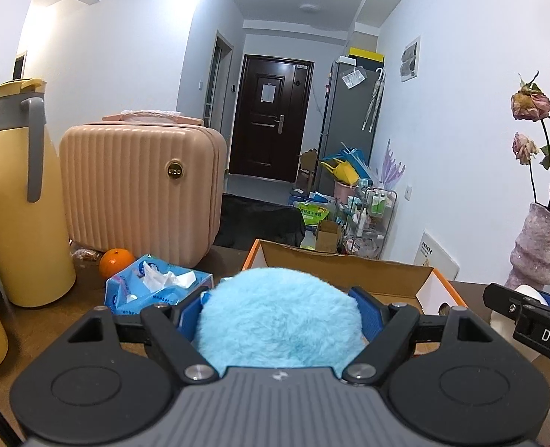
<question>Does the spot at pixel 204,10 or the spot at pixel 247,245 sit farther from the camera?</question>
<answer>the spot at pixel 204,10</answer>
<question>Tell me the distance between the spot at pixel 455,36 and the spot at pixel 332,52. (in m)</question>
<answer>3.3 meters</answer>
<question>How distant is the spot at pixel 118,263 from the spot at pixel 204,10? (in m)</question>
<answer>3.0 meters</answer>
<question>Based on this photo, what's the distance between the spot at pixel 85,77 and the spot at pixel 247,245? (in m)</question>
<answer>2.8 meters</answer>
